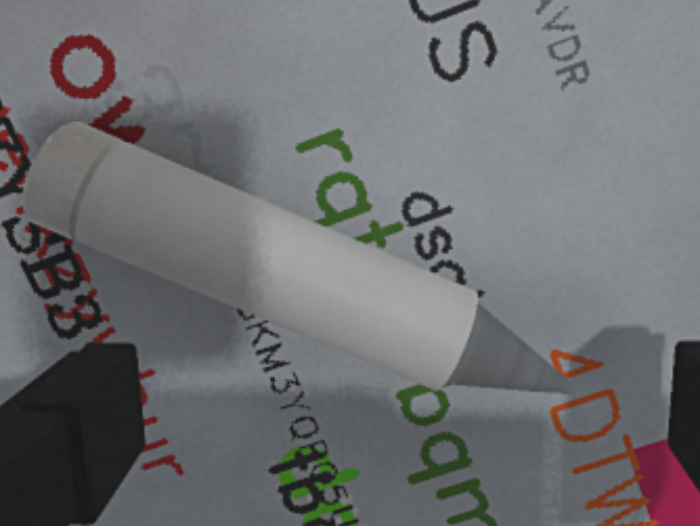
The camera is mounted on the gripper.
Q: how far away is point (600, 162) from the camera in this shot
Report lengths in centimetres.
A: 11.3 centimeters.
Q: how far away is the marker at (275, 265) from the camera in this shot
Report lengths in centimetres.
A: 10.5 centimeters.
Q: how far away is point (675, 242) from the camera in this shot
Report lengths in centimetres.
A: 11.6 centimeters.
Q: how far away is point (613, 336) from the camera in this shot
Report lengths in centimetres.
A: 12.1 centimeters.
Q: how far away is point (621, 63) from the camera in this shot
Report lengths in centimetres.
A: 10.9 centimeters.
Q: how far away is point (378, 428) from the camera in this shot
Report lengths in centimetres.
A: 12.9 centimeters.
